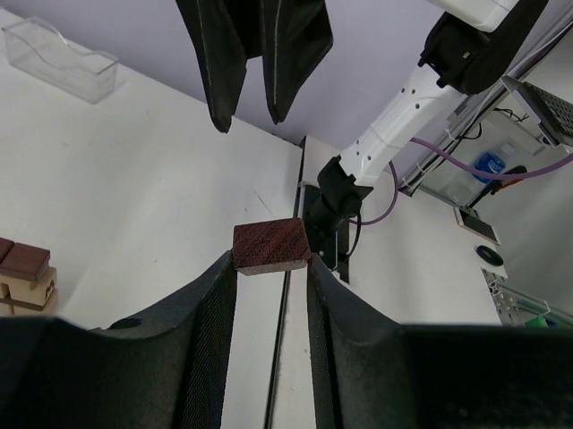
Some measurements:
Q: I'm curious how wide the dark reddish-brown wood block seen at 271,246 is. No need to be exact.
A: Approximately 3 cm
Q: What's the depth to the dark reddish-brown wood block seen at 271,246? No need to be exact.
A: Approximately 14 cm
